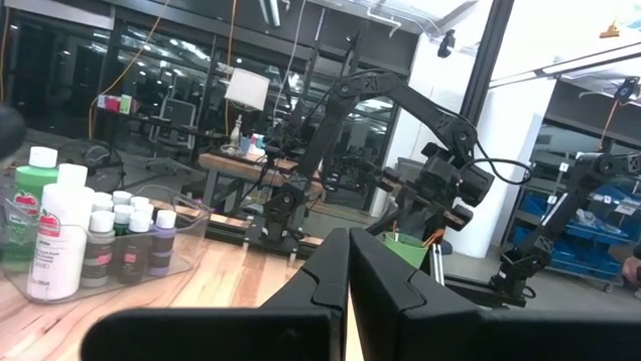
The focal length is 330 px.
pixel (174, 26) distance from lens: 3798 mm
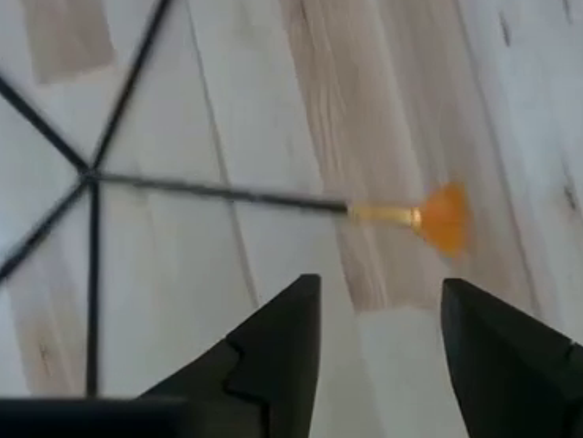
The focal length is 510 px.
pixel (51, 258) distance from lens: 275 mm
